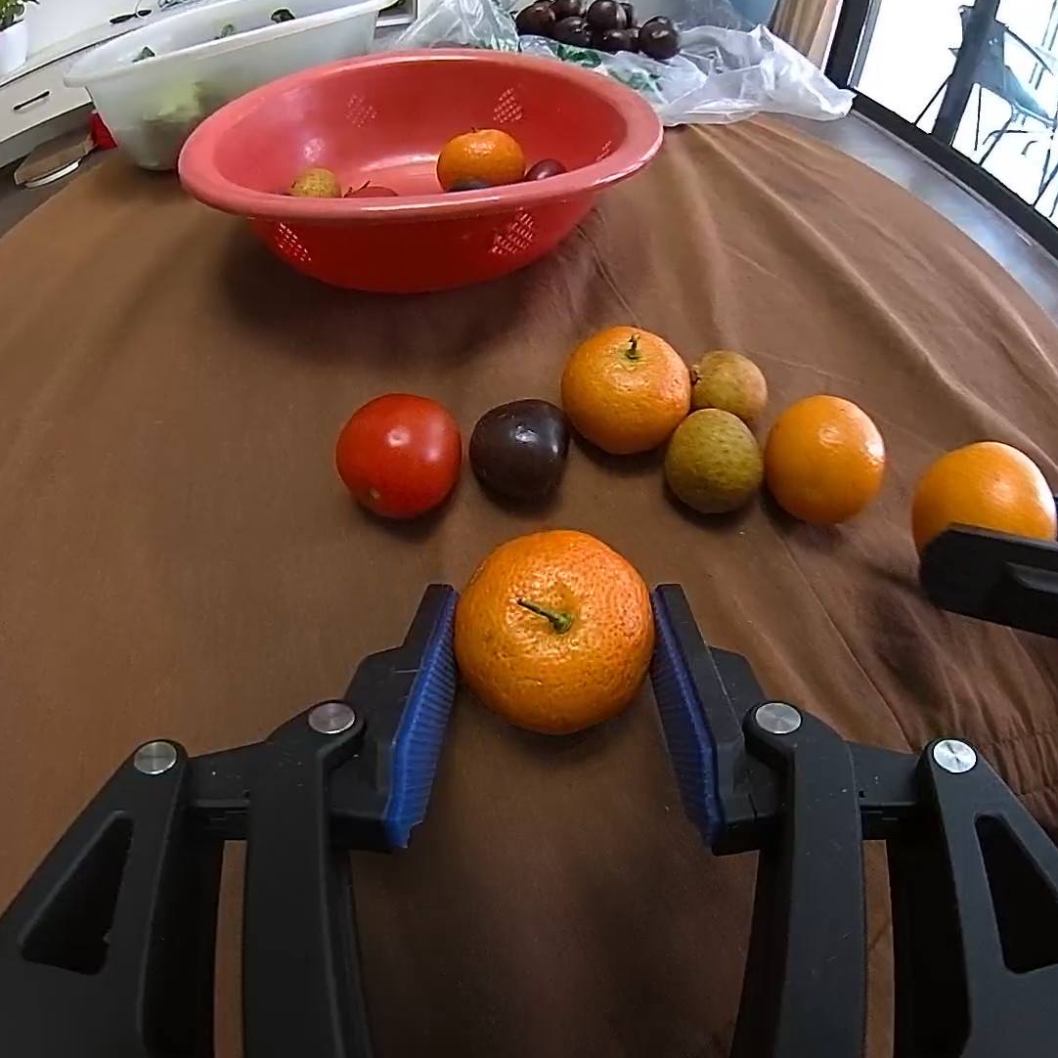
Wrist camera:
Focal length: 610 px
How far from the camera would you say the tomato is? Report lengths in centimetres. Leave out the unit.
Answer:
14.6
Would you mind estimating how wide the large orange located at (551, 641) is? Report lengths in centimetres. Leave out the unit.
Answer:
3.8
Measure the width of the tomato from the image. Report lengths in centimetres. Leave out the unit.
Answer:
3.3
